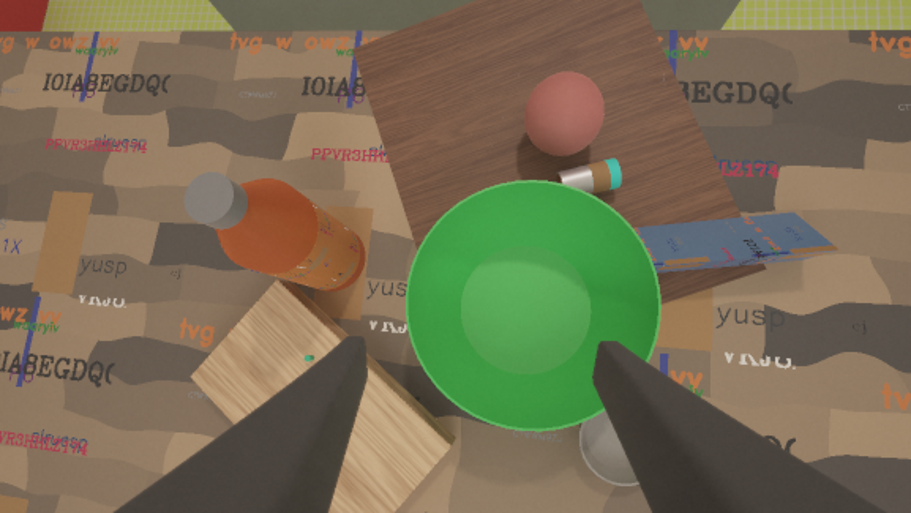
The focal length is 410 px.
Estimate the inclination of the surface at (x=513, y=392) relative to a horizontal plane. 58 degrees
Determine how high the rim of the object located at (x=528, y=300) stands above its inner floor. 70 mm
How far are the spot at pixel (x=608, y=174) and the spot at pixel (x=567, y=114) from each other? 64 mm
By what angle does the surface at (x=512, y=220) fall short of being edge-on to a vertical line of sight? 29 degrees
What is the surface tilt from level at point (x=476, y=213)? 72 degrees
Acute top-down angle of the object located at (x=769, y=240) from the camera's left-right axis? 4 degrees
